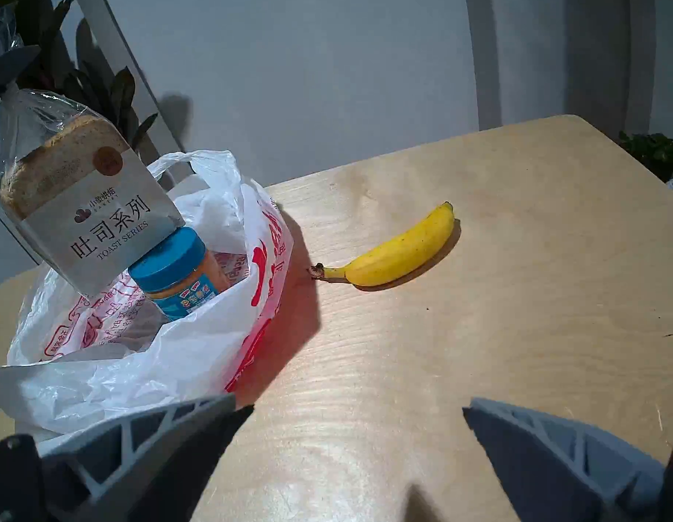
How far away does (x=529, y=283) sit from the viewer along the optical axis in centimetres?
29.0

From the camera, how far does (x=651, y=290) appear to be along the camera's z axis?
24.4cm

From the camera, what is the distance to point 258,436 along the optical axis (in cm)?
25.6

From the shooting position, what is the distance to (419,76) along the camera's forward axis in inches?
52.07

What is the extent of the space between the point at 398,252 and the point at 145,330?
0.289m

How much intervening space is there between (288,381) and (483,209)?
0.272 m

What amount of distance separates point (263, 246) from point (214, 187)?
0.154 m

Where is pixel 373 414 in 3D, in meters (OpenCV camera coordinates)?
(0.026, 0.108, 0.242)

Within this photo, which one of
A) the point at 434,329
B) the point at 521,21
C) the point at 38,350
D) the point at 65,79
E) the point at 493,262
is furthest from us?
the point at 521,21

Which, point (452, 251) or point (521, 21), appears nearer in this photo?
point (452, 251)

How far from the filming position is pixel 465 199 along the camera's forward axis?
1.342 feet

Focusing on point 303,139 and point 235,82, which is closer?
point 235,82

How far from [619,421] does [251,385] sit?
10.67 inches

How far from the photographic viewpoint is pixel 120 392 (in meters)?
0.243

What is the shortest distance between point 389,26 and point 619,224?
120.7cm

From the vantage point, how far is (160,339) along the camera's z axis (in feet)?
0.803

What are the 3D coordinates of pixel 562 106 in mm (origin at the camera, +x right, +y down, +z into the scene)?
(1024, -723, 1532)

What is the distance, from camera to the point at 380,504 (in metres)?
0.194

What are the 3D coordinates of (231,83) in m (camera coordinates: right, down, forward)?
(-0.444, -0.753, 1.515)

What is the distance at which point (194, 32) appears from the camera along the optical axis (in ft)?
4.536

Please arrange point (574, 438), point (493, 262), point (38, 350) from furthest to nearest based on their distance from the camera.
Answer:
point (38, 350) > point (493, 262) > point (574, 438)

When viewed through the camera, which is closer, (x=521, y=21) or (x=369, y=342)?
(x=369, y=342)

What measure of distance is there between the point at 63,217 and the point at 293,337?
0.716 ft
